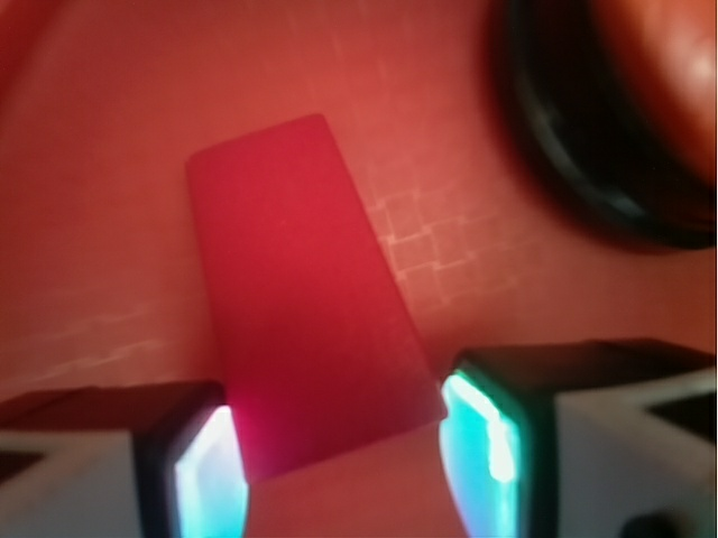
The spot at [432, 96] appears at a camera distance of 97 millimetres.
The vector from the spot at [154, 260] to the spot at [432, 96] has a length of 84 millimetres.
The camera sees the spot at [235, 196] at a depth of 82 millimetres.
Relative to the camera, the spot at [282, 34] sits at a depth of 96 millimetres.
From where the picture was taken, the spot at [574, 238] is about 98 millimetres away.
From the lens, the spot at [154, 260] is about 93 millimetres away.
